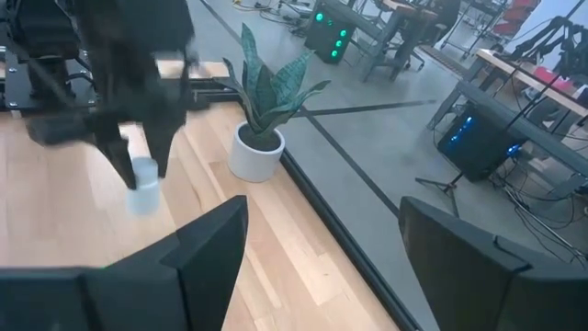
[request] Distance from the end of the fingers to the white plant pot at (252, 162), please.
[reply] roughly 436 millimeters
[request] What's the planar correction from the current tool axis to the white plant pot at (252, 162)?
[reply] 87 millimeters to the left; 128 millimeters down
